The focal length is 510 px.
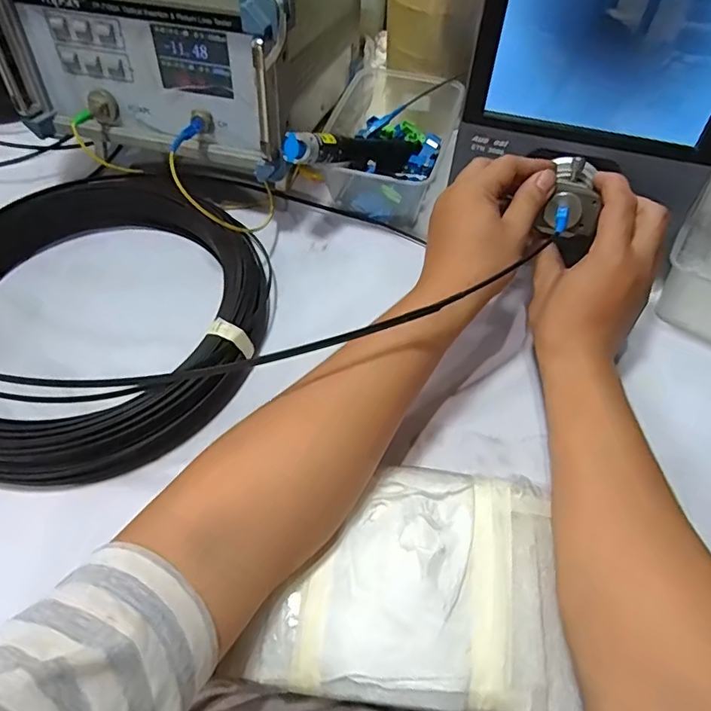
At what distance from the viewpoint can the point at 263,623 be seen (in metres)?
0.318

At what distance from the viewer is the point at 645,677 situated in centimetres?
25.3

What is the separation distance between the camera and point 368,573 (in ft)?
1.045

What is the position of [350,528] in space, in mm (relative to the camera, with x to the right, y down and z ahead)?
(-3, 114, 335)

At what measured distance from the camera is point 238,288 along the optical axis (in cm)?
43.6

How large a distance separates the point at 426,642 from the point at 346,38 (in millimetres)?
598

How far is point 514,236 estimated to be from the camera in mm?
363

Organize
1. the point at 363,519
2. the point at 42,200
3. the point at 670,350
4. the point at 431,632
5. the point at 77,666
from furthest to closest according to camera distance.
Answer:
the point at 42,200
the point at 670,350
the point at 363,519
the point at 431,632
the point at 77,666

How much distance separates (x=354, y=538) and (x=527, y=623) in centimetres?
11.5

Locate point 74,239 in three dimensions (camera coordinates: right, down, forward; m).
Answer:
(-0.287, -0.119, 0.522)

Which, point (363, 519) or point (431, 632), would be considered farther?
point (363, 519)

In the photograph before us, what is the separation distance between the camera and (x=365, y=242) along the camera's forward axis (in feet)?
1.712

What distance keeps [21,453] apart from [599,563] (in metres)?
0.391

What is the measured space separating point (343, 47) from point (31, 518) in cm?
58.1

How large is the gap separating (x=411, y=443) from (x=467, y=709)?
17.5cm

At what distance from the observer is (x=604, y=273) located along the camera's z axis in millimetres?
364

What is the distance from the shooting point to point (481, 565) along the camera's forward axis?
0.322m

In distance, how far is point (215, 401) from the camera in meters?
0.413

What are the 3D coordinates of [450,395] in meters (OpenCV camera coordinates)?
(0.081, 0.033, 0.431)

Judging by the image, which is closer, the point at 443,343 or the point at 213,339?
the point at 443,343

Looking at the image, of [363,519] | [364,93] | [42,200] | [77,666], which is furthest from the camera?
[364,93]

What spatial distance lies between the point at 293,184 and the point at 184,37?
6.82 inches

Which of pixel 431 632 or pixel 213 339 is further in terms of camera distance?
pixel 213 339
